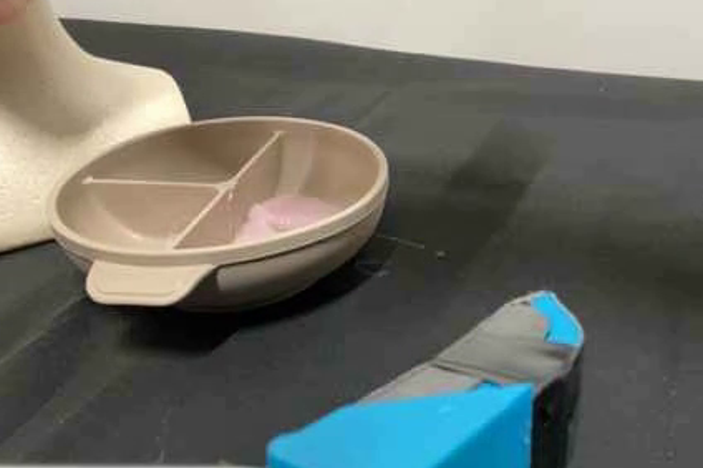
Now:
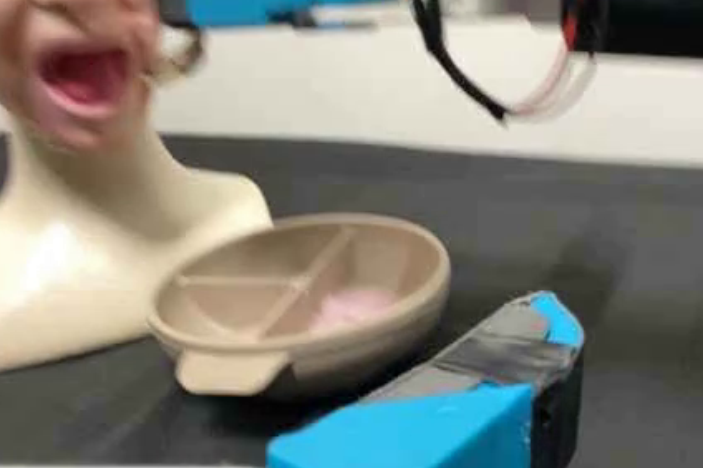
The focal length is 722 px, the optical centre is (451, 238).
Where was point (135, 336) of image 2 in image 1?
[34, 240]
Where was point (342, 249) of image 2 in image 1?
[269, 152]
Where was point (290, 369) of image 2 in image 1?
[214, 279]
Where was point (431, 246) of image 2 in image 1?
[371, 153]
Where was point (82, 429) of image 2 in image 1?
out of view
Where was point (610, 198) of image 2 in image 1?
[553, 107]
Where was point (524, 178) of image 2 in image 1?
[464, 83]
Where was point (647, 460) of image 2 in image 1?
[589, 375]
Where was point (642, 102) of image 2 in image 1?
[588, 7]
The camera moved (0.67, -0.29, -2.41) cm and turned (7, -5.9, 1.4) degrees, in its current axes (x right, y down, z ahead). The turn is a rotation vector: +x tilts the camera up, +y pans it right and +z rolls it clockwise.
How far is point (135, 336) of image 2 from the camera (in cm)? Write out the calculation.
Match in image 1: (34, 240)
Lens distortion: small
Without the rotation = (34, 240) rotated by (-7, 5.9, -1.4) degrees = (126, 335)
Shift in x = 126 - 135 = -9 px, too small to triangulate
Depth by eye ≈ 47.3 cm
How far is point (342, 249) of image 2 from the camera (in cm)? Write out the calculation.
Match in image 1: (269, 152)
Lens distortion: small
Without the rotation = (269, 152) rotated by (-7, 5.9, -1.4) degrees = (346, 245)
Shift in x = 346 - 342 = 4 px, too small to triangulate
Depth by eye ≈ 48.1 cm
